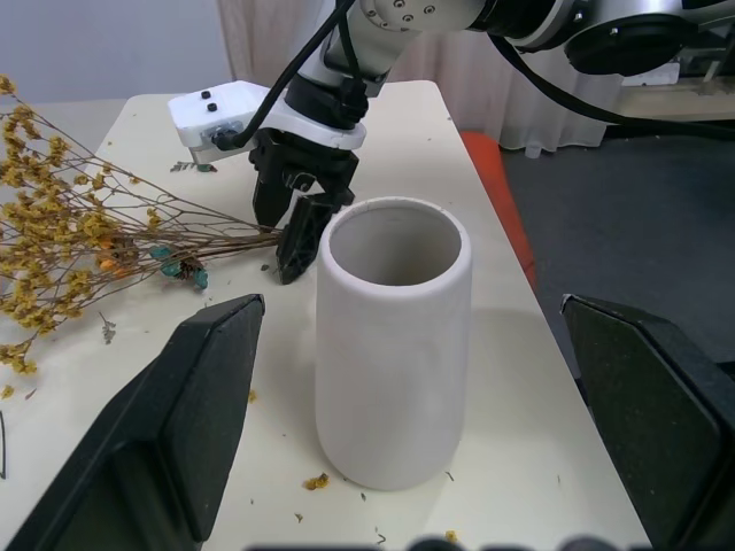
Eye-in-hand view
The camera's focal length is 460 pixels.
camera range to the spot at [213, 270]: 35.3 cm
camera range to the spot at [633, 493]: 7.7 cm
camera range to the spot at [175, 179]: 43.7 cm
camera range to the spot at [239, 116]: 27.8 cm
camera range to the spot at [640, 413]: 7.5 cm
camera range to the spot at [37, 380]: 28.6 cm
